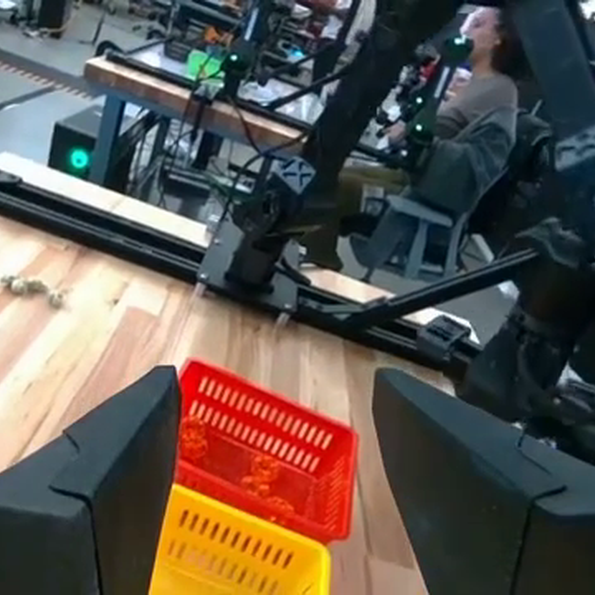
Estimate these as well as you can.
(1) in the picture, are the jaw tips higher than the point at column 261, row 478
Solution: Yes.
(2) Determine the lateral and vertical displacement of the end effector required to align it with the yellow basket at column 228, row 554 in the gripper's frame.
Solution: 15mm left and 215mm down, then it's aligned.
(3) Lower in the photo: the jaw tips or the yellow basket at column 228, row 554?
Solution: The yellow basket at column 228, row 554 is lower in the photo.
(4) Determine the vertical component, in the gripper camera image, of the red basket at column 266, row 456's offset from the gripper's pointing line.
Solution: Roughly 222mm down.
